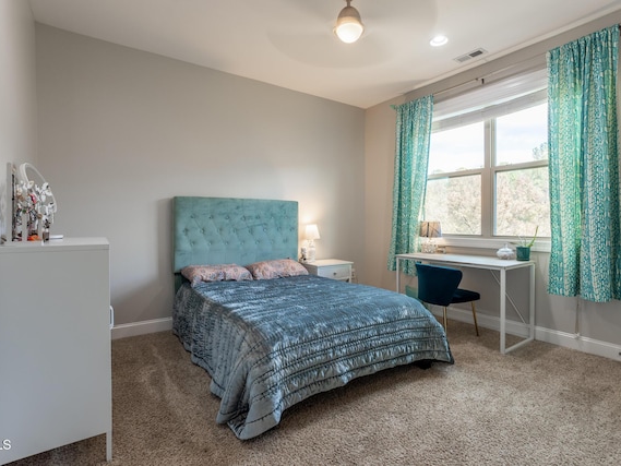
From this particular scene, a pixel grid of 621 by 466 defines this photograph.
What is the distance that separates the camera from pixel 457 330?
350cm

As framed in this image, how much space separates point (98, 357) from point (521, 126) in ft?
12.6

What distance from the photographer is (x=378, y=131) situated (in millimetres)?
4769

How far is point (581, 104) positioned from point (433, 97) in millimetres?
1560

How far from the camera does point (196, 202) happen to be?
11.6 ft

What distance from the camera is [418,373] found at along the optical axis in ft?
8.08

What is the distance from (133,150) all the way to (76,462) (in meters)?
2.61

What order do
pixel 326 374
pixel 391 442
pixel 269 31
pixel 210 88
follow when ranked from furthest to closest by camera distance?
pixel 210 88 > pixel 269 31 > pixel 326 374 > pixel 391 442

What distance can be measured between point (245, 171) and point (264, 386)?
8.92 ft

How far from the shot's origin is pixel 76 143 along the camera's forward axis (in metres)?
3.11

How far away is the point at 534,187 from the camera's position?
3225mm

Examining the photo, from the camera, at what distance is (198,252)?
11.6 ft

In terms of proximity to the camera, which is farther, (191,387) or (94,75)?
(94,75)

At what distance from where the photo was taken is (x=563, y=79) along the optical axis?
111 inches

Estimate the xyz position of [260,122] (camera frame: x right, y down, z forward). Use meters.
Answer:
(-0.58, -1.30, 4.07)

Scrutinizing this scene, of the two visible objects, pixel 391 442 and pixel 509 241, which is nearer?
pixel 391 442

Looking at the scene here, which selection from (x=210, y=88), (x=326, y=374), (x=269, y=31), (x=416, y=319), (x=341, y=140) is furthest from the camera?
(x=341, y=140)

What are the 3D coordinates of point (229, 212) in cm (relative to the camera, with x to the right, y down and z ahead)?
(-87, -23, 375)

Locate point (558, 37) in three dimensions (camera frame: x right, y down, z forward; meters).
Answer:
(2.17, -1.71, 2.92)

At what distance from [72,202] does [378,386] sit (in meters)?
2.95

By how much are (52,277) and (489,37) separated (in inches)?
144

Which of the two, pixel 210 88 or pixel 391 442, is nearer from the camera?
pixel 391 442

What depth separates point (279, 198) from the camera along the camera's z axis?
4237mm
